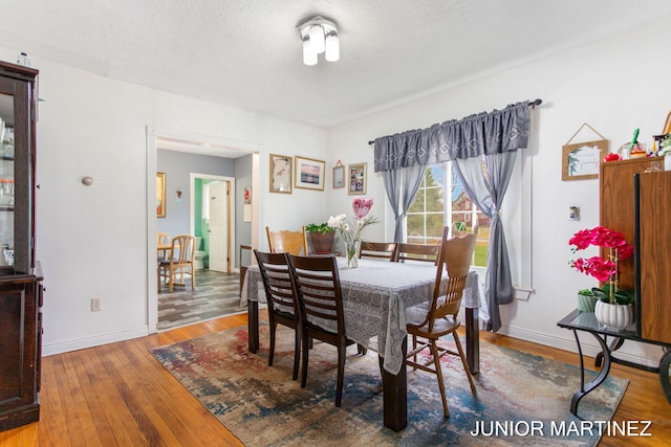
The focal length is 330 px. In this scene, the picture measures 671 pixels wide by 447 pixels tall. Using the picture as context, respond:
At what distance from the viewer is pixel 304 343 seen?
82.4 inches

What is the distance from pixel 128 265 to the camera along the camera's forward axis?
321 centimetres

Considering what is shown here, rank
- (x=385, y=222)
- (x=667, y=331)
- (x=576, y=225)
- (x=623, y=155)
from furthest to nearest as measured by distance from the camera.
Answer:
(x=385, y=222) > (x=576, y=225) > (x=623, y=155) > (x=667, y=331)

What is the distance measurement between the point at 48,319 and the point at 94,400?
1.21m

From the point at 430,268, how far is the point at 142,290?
9.12 ft

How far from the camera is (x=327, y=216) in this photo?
496 centimetres

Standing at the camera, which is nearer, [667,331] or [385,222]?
[667,331]

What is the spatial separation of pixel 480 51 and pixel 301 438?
9.94ft

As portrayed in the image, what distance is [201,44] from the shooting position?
2562 millimetres

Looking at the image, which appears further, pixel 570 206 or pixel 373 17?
pixel 570 206

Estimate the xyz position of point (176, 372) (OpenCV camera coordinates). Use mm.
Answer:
(-1160, 1087, 2410)

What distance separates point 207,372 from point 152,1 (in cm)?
250

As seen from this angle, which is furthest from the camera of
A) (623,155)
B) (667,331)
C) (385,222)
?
(385,222)

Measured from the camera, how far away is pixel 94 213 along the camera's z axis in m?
3.00

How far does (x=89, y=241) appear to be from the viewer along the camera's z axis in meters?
2.98

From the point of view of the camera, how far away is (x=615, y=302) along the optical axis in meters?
1.81

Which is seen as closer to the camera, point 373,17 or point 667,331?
point 667,331

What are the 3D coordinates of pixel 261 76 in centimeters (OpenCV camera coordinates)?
(-71, -140, 315)

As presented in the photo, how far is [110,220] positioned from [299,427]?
259 centimetres

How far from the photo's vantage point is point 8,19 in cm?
221

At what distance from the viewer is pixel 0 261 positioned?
6.22 feet

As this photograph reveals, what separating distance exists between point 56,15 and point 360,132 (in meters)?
3.18

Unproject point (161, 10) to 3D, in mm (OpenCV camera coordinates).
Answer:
(-1127, -1383, 2145)
